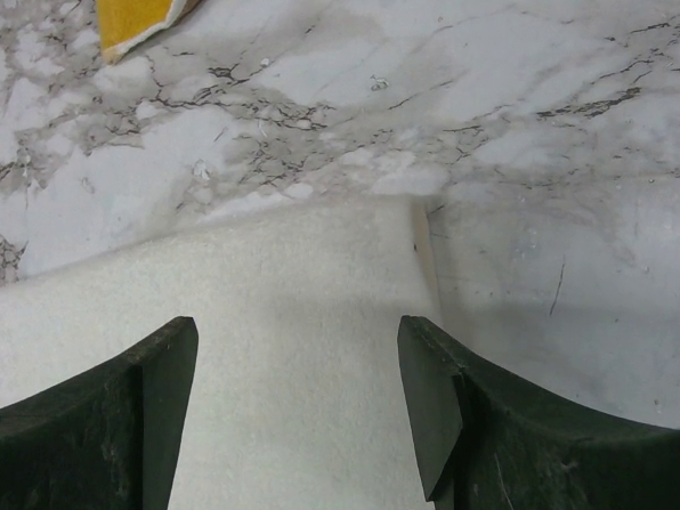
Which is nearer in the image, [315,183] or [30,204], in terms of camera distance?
[315,183]

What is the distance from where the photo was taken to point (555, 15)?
0.171m

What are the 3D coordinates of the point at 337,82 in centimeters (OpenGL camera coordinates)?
(-0.1, 7.2, -20.8)

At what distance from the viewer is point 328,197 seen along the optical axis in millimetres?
212

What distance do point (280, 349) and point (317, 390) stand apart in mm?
25

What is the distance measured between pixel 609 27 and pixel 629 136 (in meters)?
0.036

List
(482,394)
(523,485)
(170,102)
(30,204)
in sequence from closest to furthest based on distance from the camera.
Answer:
1. (523,485)
2. (482,394)
3. (170,102)
4. (30,204)

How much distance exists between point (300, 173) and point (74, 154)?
154mm

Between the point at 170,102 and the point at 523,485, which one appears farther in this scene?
the point at 170,102

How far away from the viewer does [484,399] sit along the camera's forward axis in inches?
3.28

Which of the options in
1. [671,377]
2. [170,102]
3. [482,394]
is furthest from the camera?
[170,102]

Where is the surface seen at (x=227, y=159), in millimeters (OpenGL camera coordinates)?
(-54, 46, -235)

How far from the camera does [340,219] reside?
203 millimetres

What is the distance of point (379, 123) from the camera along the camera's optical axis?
0.657 ft

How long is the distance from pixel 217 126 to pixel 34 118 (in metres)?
0.146

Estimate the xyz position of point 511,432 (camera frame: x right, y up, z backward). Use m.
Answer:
(0.024, -0.025, -0.068)

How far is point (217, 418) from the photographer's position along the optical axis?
240 mm

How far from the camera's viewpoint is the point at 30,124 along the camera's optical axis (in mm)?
300

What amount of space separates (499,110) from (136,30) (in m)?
0.185

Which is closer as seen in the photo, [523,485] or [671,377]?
[523,485]

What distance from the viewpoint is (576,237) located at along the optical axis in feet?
0.562

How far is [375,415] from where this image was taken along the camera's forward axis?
0.677ft

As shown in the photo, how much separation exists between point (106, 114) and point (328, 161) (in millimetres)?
143
